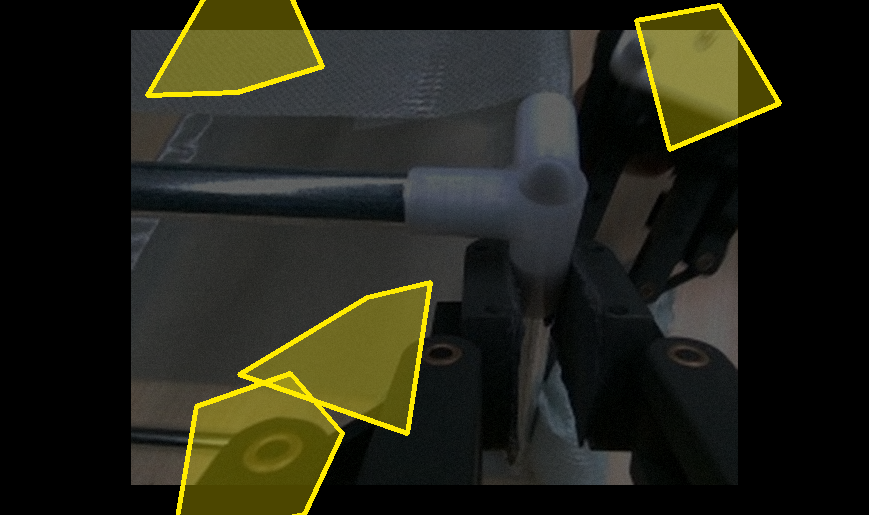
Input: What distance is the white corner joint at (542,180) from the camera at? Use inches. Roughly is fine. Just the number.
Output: 3
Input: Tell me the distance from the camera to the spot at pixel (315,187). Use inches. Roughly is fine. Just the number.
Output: 3
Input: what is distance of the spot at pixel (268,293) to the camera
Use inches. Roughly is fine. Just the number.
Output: 12
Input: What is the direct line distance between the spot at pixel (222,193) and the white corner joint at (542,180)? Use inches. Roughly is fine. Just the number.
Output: 2
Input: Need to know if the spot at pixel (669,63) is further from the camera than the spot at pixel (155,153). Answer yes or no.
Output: no
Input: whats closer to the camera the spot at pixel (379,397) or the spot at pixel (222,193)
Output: spot at pixel (222,193)
